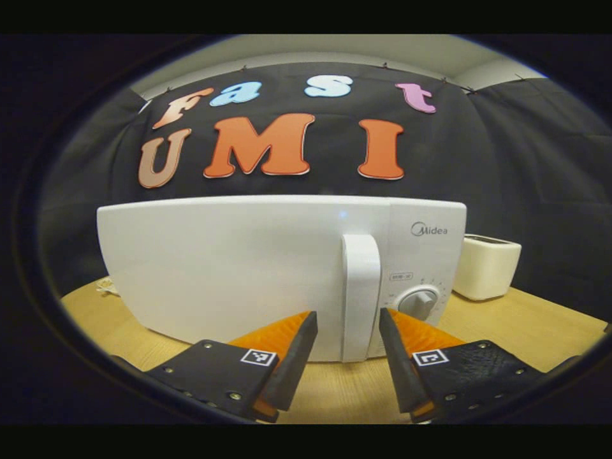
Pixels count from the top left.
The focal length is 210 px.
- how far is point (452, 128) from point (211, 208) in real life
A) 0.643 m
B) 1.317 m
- A
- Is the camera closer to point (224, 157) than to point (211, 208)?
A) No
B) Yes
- A
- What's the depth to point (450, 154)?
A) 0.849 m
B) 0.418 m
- B
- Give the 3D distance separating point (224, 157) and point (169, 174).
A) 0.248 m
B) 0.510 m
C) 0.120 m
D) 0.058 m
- A
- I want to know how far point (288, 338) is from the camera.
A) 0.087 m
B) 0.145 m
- A
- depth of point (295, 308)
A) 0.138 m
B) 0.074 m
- A
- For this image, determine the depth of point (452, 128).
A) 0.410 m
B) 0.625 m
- A
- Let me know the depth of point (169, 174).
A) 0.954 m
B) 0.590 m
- B
